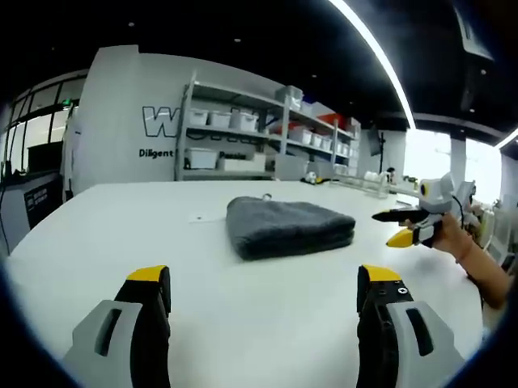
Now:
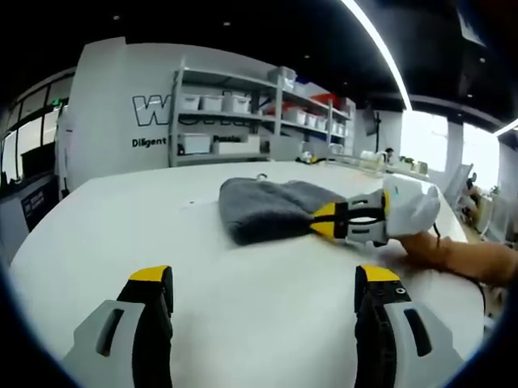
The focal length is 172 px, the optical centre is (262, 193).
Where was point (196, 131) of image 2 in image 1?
[203, 146]
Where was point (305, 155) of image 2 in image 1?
[310, 176]
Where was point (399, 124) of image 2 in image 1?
[403, 144]
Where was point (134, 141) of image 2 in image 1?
[141, 150]
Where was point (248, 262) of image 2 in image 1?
[255, 276]
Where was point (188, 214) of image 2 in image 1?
[195, 228]
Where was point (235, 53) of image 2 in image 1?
[244, 70]
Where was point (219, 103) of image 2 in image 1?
[227, 119]
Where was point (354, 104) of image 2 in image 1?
[359, 124]
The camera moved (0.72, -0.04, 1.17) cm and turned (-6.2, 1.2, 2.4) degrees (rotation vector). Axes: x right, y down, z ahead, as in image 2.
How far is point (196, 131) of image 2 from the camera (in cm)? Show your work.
Same point in image 1: (203, 146)
Lens distortion: too large to triangulate
Estimated depth ≈ 240.1 cm
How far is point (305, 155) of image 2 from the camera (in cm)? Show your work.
Same point in image 1: (310, 176)
Lens distortion: small
Without the rotation = (310, 176) rotated by (6.2, -1.2, -2.4) degrees = (306, 155)
Parallax in x = 306 - 305 = 1 px, too small to triangulate
Estimated depth ≈ 127.9 cm
